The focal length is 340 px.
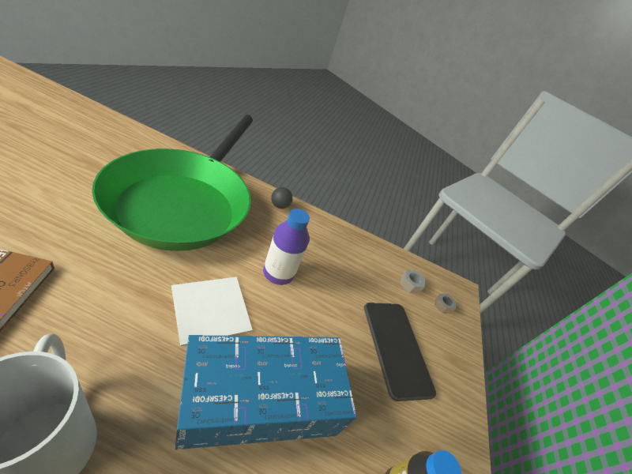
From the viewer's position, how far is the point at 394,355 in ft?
1.651

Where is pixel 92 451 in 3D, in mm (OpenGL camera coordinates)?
(-217, -208, -325)

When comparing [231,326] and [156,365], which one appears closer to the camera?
[156,365]

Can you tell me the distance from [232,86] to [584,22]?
2290 mm

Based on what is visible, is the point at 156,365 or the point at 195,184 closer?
the point at 156,365

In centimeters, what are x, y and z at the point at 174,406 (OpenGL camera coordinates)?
(-15.9, -18.9, -37.6)

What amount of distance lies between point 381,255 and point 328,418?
37.0 centimetres

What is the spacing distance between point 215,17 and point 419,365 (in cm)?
270.7

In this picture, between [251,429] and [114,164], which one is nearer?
[251,429]

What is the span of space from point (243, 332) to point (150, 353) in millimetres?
116

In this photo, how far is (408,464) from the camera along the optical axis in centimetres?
35.2

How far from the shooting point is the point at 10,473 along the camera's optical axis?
232 mm

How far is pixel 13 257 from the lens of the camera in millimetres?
422

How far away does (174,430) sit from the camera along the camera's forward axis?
36.0 cm

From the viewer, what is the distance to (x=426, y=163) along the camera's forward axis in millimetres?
2581

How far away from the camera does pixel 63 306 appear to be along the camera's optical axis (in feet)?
1.361

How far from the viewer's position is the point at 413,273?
63.1 centimetres
